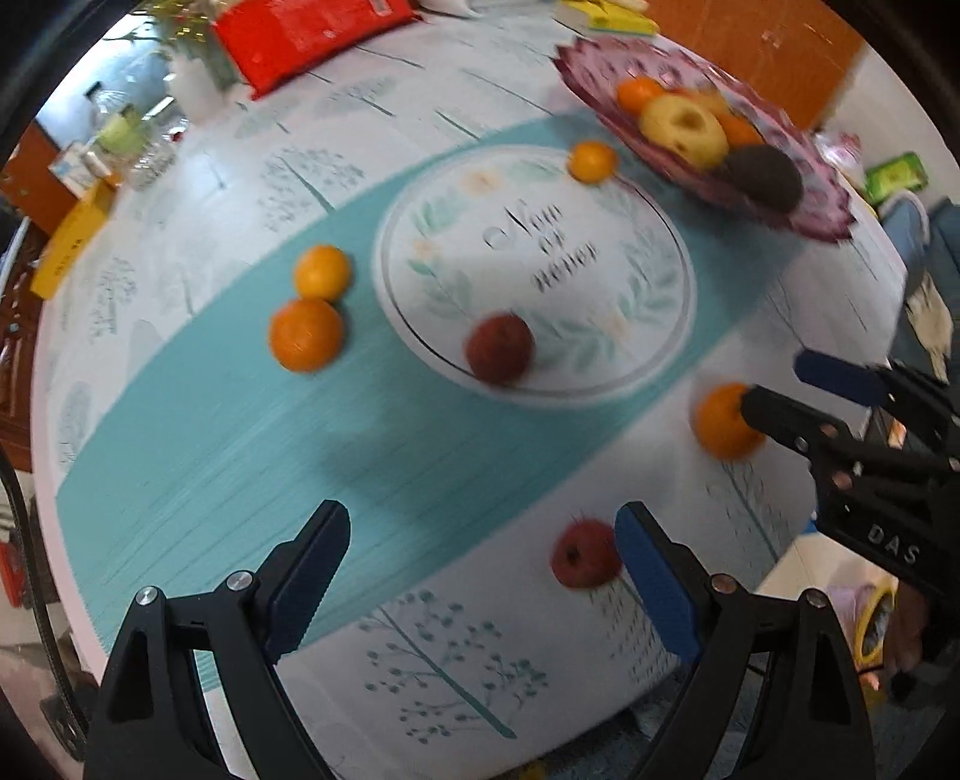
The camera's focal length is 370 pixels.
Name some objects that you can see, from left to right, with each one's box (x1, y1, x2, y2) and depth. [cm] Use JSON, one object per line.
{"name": "orange fruit", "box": [268, 299, 344, 372], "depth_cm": 16.3}
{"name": "orange fruit", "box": [294, 245, 352, 302], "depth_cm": 17.7}
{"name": "red apple", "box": [551, 518, 622, 589], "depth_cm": 13.9}
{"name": "orange fruit", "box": [567, 140, 618, 184], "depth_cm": 20.0}
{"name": "yellow apple", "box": [638, 94, 729, 170], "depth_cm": 17.3}
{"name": "orange fruit", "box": [692, 383, 766, 461], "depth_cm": 15.2}

